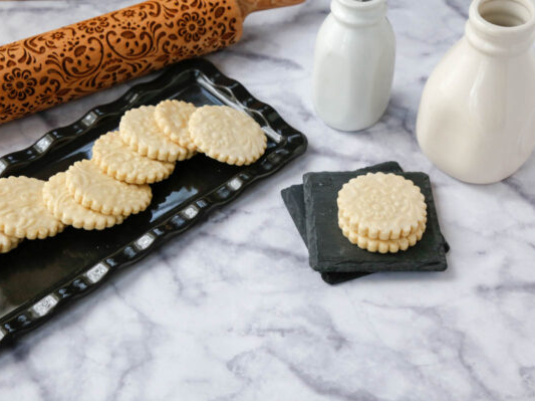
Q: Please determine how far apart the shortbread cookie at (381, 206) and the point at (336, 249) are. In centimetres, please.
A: 4.4 cm.
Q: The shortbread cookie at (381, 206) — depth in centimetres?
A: 82.8 cm.
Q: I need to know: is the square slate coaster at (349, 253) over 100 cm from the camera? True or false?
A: False.
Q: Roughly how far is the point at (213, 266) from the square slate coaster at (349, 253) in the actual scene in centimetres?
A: 10.0 cm.
